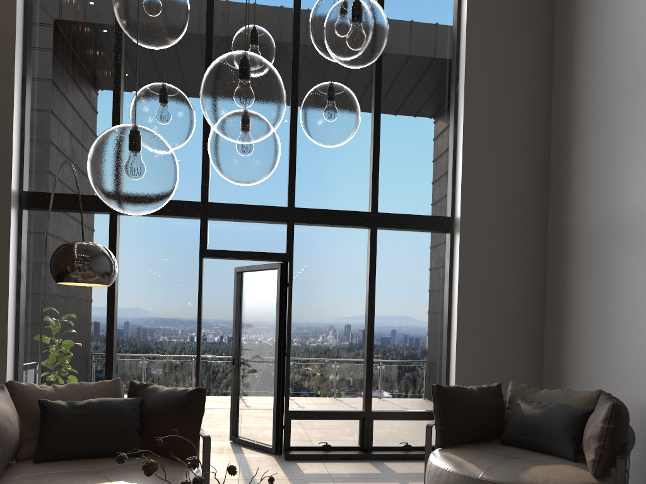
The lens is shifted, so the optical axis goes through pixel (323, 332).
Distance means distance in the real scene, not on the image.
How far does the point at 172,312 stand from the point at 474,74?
389cm

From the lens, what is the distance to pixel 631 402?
14.6 feet

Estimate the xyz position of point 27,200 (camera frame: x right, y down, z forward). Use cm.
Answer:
(-279, -124, 521)

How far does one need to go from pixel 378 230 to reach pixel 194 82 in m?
2.36

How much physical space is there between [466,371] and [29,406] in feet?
13.0

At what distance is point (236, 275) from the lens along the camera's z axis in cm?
619

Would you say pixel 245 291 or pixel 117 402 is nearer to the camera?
pixel 117 402

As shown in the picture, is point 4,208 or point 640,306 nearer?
point 640,306

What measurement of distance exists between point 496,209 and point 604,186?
1071 mm

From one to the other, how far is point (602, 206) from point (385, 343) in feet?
7.79

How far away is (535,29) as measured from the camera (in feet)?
18.8

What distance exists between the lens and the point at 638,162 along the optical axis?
444 centimetres

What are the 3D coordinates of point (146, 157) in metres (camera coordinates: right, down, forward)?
(-0.45, -0.45, 1.41)

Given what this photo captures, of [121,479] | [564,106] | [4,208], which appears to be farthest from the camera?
[564,106]

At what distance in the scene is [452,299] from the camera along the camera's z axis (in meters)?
5.78

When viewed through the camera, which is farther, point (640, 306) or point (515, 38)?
point (515, 38)

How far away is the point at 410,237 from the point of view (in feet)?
19.1

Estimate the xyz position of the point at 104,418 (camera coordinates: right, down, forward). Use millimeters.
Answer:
(-1435, 571, 3624)

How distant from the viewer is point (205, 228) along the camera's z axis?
544 cm

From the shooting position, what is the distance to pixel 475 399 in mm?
4480

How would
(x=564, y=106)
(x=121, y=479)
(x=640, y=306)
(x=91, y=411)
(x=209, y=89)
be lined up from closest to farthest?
(x=209, y=89) < (x=121, y=479) < (x=91, y=411) < (x=640, y=306) < (x=564, y=106)

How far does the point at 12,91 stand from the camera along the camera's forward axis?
5.03 meters

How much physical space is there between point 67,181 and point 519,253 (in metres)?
4.58
